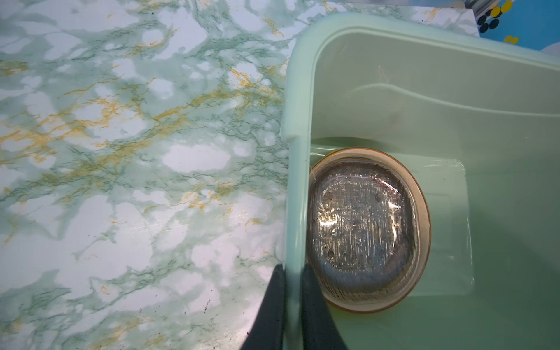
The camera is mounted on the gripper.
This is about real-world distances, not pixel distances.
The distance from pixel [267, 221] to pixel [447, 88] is 23.6 cm.
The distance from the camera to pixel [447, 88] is 15.8 cm.
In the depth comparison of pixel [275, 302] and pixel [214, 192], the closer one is pixel [275, 302].
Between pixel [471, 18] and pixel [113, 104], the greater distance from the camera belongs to pixel [471, 18].
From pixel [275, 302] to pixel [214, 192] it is 22.1 cm.
